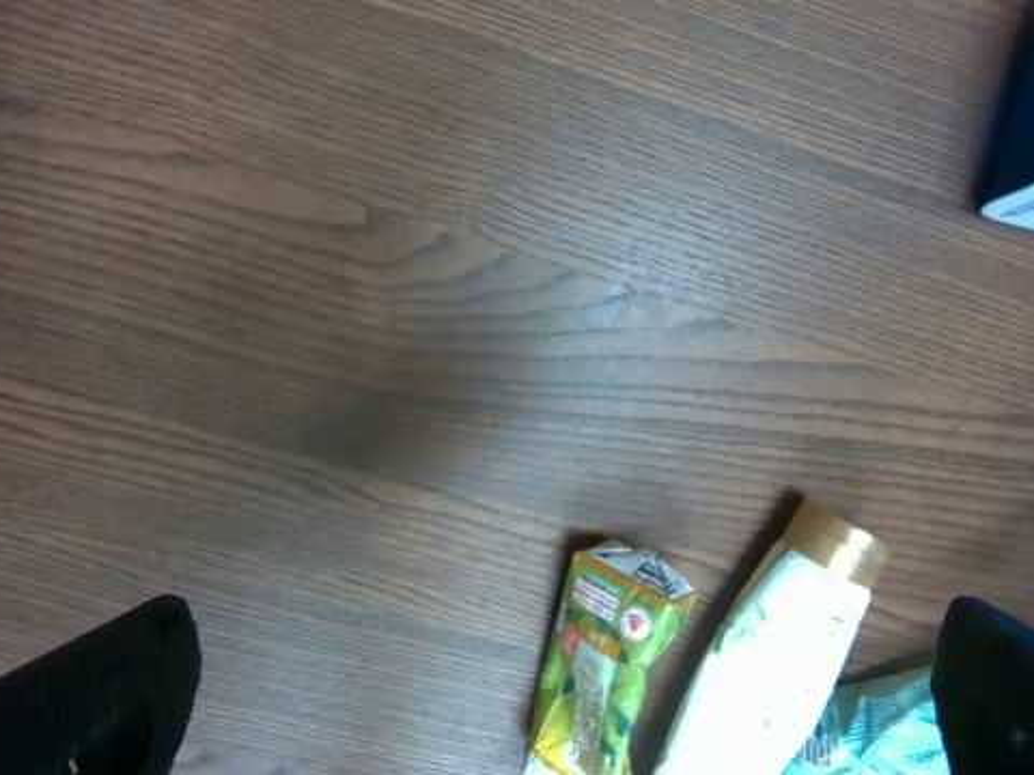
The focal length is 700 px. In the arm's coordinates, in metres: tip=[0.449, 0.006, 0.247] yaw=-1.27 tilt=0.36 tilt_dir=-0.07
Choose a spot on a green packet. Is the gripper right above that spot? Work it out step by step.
Green packet: pixel (625, 599)
Where the gripper would land: (481, 397)
Gap right in the picture ≈ 0.063 m
Gap up in the picture ≈ -0.085 m
Picture right, in the arm's axes = (cos(yaw), sin(yaw)) = (cos(-1.27), sin(-1.27)) = (0.296, -0.955)
Picture up, in the arm's axes = (-sin(yaw), cos(yaw)) = (0.955, 0.296)
Move = gap right · picture right + gap up · picture up = 0.063 · (0.296, -0.955) + (-0.085) · (0.955, 0.296) = (-0.063, -0.085) m
Goal = tip + move = (0.449, 0.006) + (-0.063, -0.085) = (0.386, -0.079) m
Distance to move = √((-0.063)² + (-0.085)²) = 0.106 m
Lined up (within 0.02 m)? 0.106 ≥ 0.02, so no
